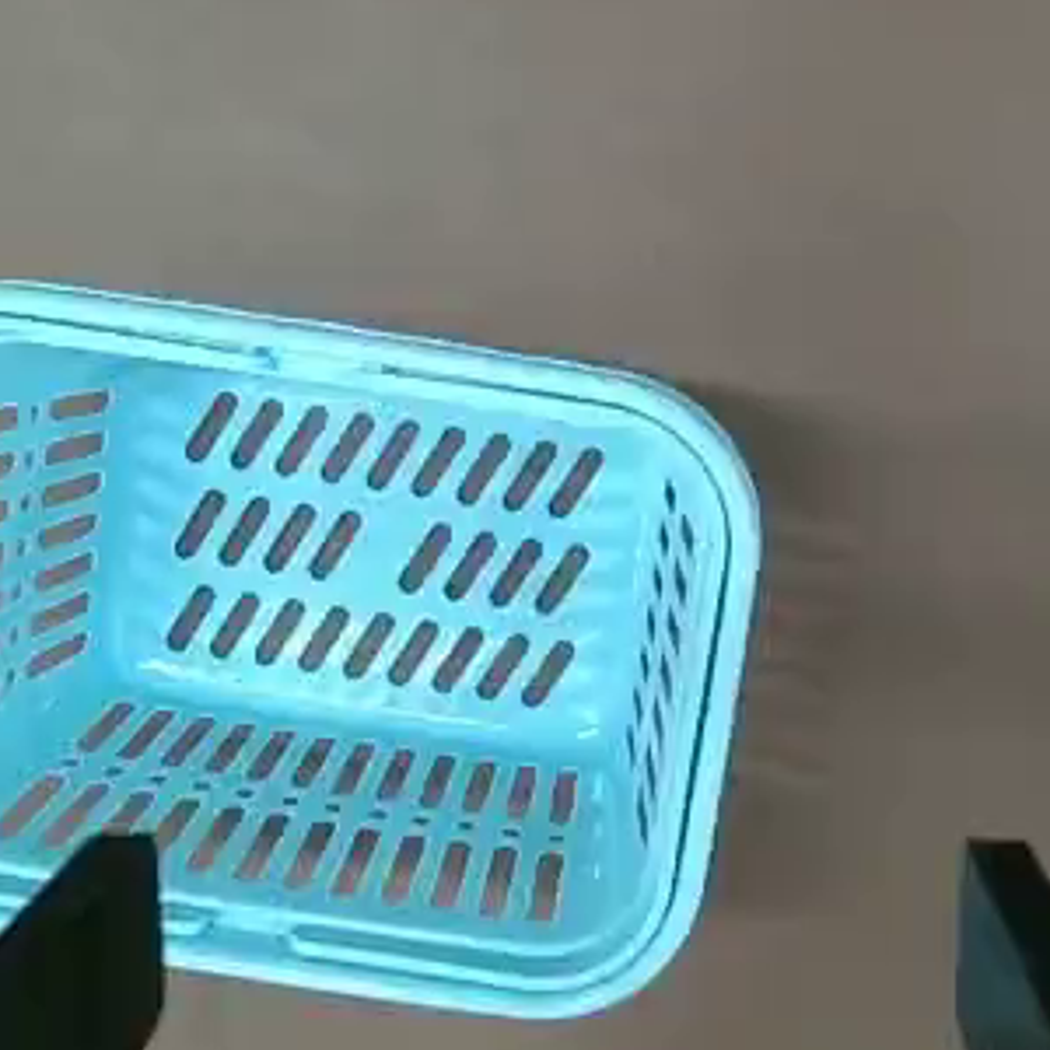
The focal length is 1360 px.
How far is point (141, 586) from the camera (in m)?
0.652
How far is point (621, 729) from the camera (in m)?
0.641
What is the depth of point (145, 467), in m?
0.644
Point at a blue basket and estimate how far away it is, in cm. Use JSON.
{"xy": [365, 614], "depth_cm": 65.1}
